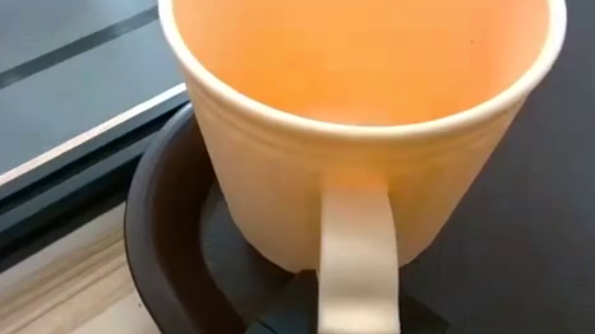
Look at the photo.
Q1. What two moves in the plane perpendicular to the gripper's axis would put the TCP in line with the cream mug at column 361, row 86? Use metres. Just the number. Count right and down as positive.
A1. (0.009, -0.050)

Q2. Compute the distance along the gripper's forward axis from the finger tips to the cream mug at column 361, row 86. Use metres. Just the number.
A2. 0.067

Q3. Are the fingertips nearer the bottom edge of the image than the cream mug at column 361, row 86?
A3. yes

